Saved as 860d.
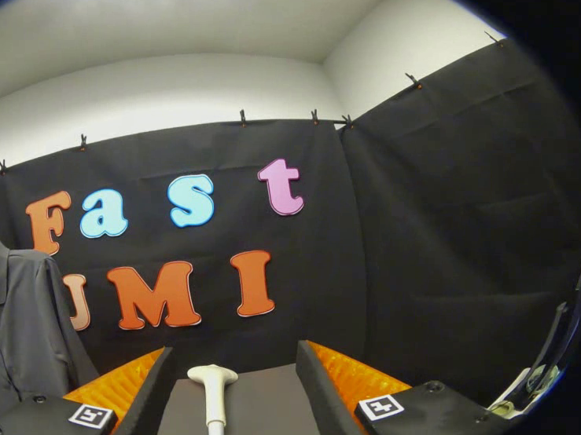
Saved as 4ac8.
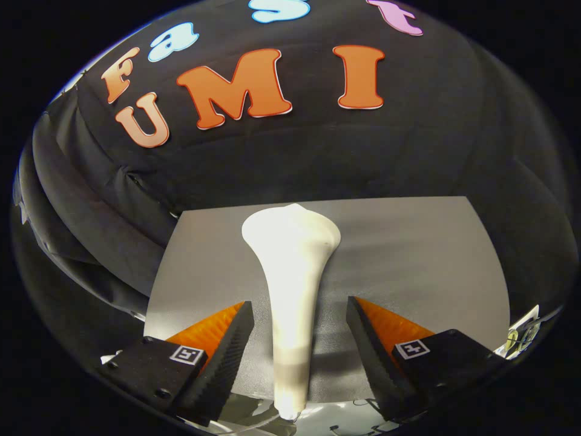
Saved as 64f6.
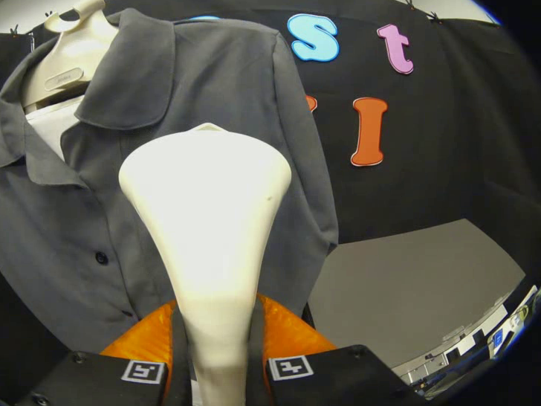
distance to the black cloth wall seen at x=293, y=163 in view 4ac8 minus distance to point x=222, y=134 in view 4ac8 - 110 millimeters
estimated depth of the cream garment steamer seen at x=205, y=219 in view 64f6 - 112 millimeters
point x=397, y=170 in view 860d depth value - 1020 millimeters
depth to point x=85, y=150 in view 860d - 916 millimeters
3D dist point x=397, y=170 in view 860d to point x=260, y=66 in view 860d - 1518 millimeters
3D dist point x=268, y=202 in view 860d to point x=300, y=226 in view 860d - 193 millimeters
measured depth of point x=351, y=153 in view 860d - 1263 millimeters
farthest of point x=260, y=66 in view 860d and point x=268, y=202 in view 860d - Point x=260, y=66 in view 860d
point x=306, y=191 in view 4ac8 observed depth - 934 millimeters
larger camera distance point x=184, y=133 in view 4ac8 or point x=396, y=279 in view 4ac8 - Point x=184, y=133 in view 4ac8
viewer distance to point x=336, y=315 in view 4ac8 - 180 millimeters
